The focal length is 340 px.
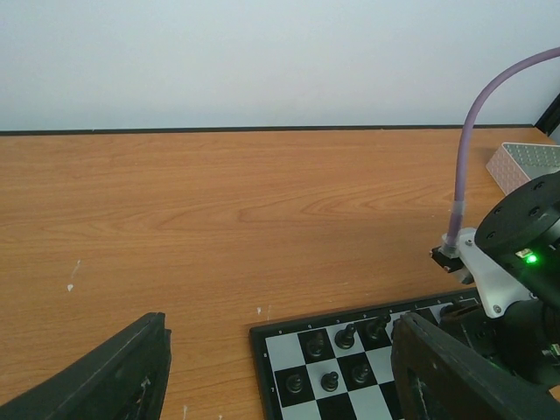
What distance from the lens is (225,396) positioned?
12.36 inches

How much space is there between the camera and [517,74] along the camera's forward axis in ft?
2.27

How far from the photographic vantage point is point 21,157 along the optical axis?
499 millimetres

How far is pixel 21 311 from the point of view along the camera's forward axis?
13.59 inches

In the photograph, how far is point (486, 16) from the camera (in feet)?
1.91

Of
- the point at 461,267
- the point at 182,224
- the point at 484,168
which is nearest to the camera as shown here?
the point at 461,267

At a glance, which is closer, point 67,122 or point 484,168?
point 67,122

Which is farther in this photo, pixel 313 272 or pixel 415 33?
pixel 415 33

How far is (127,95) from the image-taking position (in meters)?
0.56

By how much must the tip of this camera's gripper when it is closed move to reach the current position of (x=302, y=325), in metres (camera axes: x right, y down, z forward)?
(0.025, 0.084, 0.259)

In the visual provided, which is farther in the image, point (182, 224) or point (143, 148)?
point (143, 148)

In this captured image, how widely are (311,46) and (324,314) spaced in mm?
431

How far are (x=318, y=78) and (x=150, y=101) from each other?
295 mm

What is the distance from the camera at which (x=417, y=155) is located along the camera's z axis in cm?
62.2

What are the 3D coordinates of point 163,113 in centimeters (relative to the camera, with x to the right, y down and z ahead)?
(-20.0, -17.1, 59.9)

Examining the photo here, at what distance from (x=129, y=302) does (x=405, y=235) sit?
1.196 ft

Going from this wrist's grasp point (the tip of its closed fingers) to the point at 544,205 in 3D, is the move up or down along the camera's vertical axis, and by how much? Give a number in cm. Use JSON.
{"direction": "up", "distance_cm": 3.8}

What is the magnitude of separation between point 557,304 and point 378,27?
52.0 cm

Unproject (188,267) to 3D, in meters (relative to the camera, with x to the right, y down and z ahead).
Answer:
(-0.105, 0.067, 0.404)

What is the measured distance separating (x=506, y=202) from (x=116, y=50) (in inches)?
21.20

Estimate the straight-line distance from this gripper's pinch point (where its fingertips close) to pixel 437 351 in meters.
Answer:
0.04

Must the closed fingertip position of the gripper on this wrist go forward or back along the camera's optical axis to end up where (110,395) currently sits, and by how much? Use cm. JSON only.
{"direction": "back", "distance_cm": 3.9}

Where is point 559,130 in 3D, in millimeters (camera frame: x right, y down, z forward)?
(648, -184, 776)

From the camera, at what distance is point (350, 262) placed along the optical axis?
0.44 meters

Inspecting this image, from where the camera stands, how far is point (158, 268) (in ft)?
1.31

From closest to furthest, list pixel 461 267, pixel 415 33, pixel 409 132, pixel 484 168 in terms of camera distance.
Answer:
1. pixel 461 267
2. pixel 415 33
3. pixel 484 168
4. pixel 409 132

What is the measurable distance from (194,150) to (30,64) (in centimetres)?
26.3
